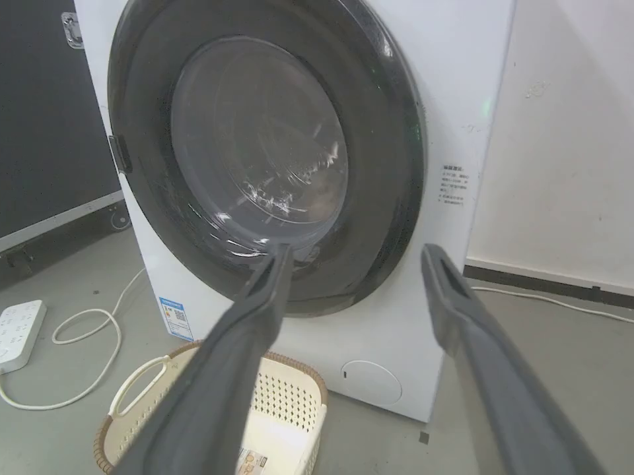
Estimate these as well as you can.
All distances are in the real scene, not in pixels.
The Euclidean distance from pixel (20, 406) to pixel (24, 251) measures 61.8 cm.
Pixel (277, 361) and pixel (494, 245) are 71.3 cm apart.
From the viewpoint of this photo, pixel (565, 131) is 71.2 cm away.
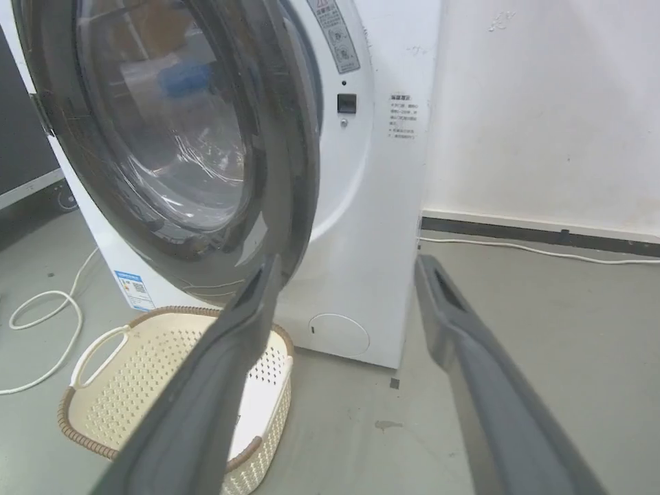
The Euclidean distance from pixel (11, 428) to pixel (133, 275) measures 33.7 cm.
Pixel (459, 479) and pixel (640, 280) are 73.1 cm apart.
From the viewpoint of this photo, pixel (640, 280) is 81.4 cm away.
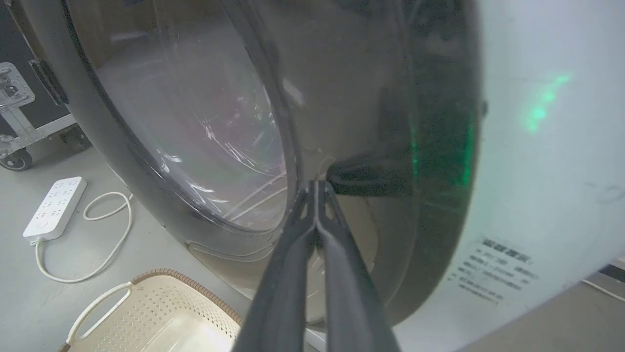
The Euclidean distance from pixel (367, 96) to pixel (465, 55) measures 3.4 cm.
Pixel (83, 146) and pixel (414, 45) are 133.4 cm apart.
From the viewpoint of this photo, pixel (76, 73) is 27.9 cm away.
